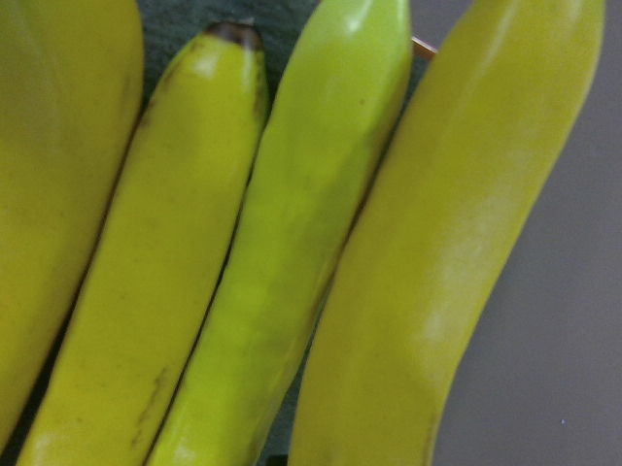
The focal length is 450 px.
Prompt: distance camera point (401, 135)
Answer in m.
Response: 0.113 m

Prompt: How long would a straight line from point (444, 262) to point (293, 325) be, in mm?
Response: 51 mm

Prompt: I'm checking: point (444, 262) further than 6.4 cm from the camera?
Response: Yes

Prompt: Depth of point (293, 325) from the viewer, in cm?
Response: 13.5 cm

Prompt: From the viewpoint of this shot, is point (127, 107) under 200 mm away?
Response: Yes

